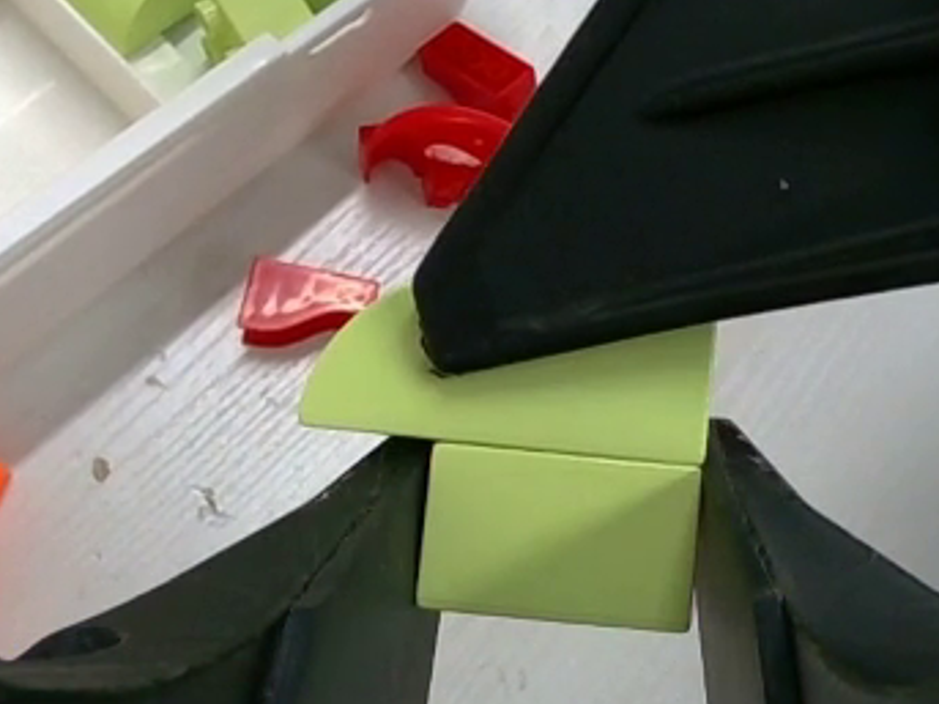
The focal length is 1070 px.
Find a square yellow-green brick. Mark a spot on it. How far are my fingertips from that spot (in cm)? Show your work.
Where the fingertips would meet: pixel (585, 442), depth ≈ 14.9 cm
Square yellow-green brick: pixel (532, 535), depth ≈ 12.6 cm
Ahead = object depth - fingertip depth = 12.6 - 14.9 = -2.3 cm
Right of the fingertips ≈ -0.5 cm
Down from the fingertips ≈ 0.8 cm
Straight-line distance = √(ahead² + right² + down²) = √((-2.3)² + (-0.5)² + 0.8²) = 2.5 cm
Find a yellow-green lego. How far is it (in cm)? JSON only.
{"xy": [253, 1], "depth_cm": 27.0}
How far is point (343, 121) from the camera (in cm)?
30.3
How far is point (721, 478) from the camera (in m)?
0.120
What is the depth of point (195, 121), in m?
0.230
